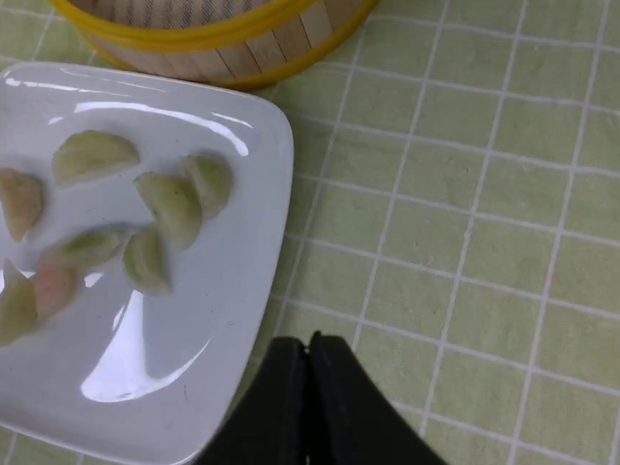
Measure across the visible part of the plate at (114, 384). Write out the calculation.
Actual size: about 23.9 cm
Opposite edges: (41, 438), (161, 78)
Size in the image = sqrt((161 - 41)^2 + (438 - 78)^2) = 379 px
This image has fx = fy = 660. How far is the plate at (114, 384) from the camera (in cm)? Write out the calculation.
Depth = focal length * actual size / size in the image = 660 * 23.9 / 379 = 41.6 cm
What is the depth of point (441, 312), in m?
0.38
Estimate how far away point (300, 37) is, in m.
0.41
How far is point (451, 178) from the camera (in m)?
0.40
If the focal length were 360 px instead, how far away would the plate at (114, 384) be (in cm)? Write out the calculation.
Depth = focal length * actual size / size in the image = 360 * 23.9 / 379 = 22.7 cm
